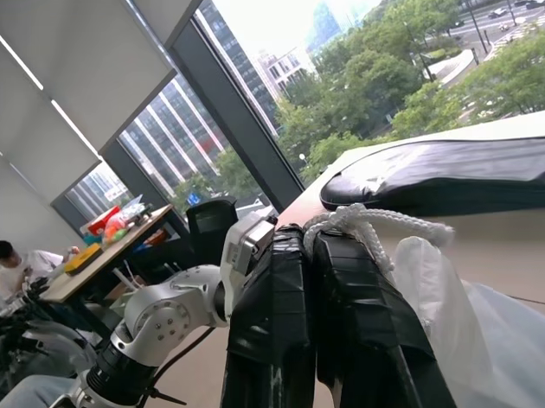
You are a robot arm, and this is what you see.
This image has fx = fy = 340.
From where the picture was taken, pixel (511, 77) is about 959 mm away.
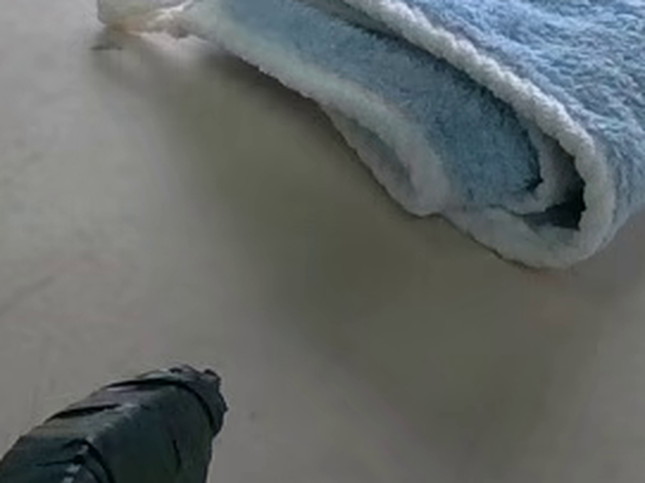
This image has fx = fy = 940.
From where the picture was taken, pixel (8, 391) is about 167 mm away.
